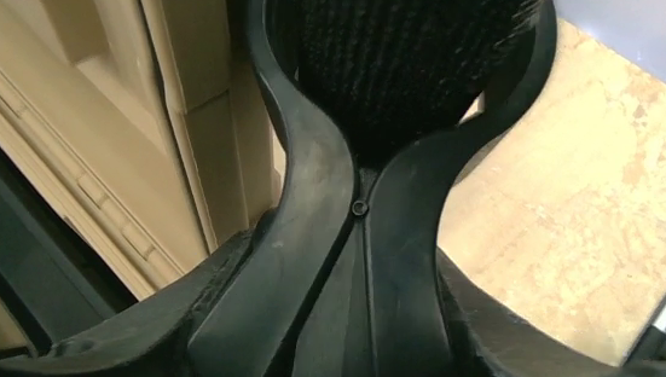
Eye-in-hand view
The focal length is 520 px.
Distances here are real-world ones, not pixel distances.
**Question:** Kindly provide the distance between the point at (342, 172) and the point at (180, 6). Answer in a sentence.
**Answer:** The point at (180, 6) lies at a distance from the point at (342, 172) of about 3.8 centimetres.

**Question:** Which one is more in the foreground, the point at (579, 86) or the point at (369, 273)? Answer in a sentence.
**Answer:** Of the point at (579, 86) and the point at (369, 273), the one in front from the camera's view is the point at (369, 273).

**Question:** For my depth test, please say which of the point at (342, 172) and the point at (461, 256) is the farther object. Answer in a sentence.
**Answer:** Comparing how far the point at (342, 172) and the point at (461, 256) are from the camera, the farther is the point at (461, 256).

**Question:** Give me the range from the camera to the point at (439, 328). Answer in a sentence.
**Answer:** In this image, the depth of the point at (439, 328) is roughly 8.7 centimetres.

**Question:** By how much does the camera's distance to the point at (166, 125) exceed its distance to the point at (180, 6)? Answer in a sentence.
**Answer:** Depth-wise, the point at (166, 125) exceeds the point at (180, 6) by 3.1 centimetres.

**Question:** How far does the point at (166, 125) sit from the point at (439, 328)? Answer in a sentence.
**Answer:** The 3D distance between the point at (439, 328) and the point at (166, 125) comes to 6.9 centimetres.

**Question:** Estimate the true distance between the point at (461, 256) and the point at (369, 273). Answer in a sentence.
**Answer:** As the crow flies, the point at (461, 256) to the point at (369, 273) is 36.4 centimetres.

